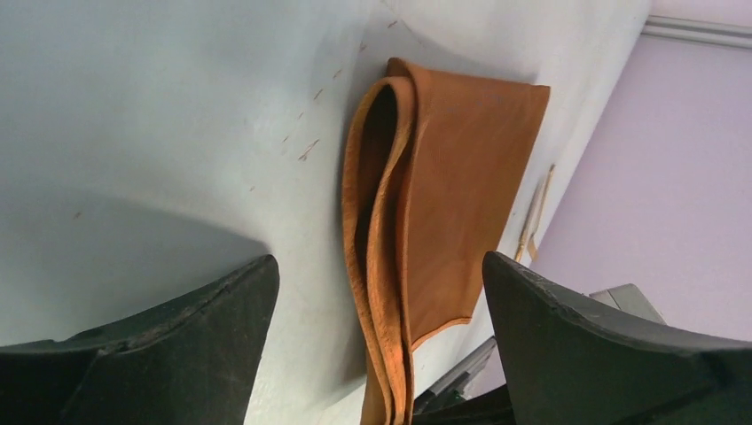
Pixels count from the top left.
From the tips of the fingers, how far is it to the folded napkin near (452, 168)? Measure in cm. Answer in JSON. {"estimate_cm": 12.0}
